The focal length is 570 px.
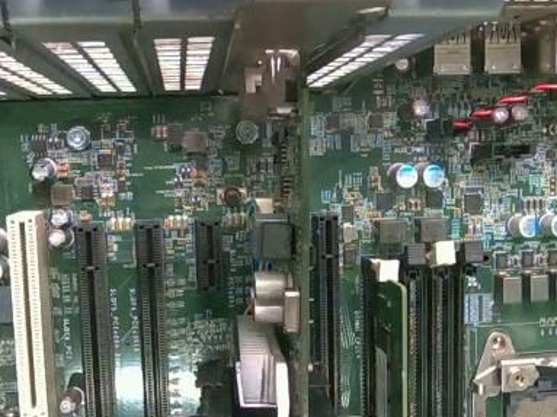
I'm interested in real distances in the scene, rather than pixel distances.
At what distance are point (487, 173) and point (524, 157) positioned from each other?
0.57 inches

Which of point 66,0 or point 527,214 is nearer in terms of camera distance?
point 66,0

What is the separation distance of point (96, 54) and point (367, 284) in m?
0.130

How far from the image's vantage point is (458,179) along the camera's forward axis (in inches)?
8.51

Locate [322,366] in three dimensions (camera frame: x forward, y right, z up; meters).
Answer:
(0.209, 0.015, -0.057)

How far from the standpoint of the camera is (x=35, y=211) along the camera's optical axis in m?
0.188

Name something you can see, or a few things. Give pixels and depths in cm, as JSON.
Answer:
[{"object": "gpu", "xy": [266, 403], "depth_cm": 12.2}]

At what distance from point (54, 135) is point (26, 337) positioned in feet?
0.225

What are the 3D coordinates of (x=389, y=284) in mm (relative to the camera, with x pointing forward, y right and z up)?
(192, 36, -25)

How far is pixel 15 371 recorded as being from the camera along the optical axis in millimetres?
194

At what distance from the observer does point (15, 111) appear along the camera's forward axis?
0.615 ft

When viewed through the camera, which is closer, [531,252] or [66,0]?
[66,0]

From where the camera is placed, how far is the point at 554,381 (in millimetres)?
228

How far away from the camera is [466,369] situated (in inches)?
8.75

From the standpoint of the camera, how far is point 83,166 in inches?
7.59

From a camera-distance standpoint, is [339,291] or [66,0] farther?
[339,291]

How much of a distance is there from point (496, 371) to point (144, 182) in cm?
14.9

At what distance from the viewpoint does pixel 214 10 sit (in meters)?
0.091
